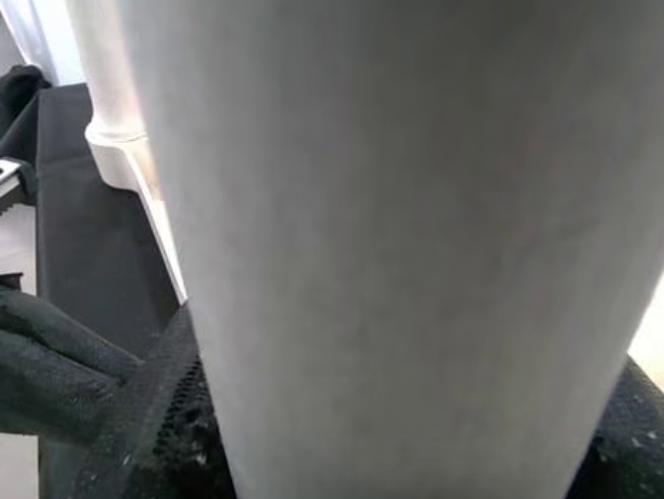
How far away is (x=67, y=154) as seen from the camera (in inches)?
17.25

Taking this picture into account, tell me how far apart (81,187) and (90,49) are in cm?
10.2

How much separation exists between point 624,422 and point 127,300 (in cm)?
28.6

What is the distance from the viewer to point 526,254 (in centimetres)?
4.9

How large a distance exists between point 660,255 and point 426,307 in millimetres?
22

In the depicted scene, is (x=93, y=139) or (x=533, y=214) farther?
(x=93, y=139)

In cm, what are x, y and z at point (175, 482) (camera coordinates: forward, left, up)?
(6.1, 1.6, -2.4)

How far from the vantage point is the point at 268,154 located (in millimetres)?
48

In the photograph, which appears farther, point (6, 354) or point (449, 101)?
point (6, 354)

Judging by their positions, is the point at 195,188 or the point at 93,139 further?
the point at 93,139

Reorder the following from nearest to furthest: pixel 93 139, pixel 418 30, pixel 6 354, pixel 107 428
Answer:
pixel 418 30 < pixel 107 428 < pixel 6 354 < pixel 93 139

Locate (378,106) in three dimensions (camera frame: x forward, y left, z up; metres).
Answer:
(0.044, -0.004, 0.011)

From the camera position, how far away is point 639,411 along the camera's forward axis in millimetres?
66

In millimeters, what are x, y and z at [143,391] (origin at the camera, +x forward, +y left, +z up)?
(66, 21, -16)

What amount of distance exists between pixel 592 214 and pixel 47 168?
17.54 inches

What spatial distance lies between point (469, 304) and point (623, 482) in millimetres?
30

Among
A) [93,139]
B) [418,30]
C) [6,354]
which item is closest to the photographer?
[418,30]

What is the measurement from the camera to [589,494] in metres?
0.07

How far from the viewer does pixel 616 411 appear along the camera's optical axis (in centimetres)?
6.6

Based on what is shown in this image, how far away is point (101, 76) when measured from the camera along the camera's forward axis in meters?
0.36

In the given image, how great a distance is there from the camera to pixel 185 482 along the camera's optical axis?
0.201ft

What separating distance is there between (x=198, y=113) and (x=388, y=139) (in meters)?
0.02

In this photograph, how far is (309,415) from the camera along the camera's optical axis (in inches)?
2.40
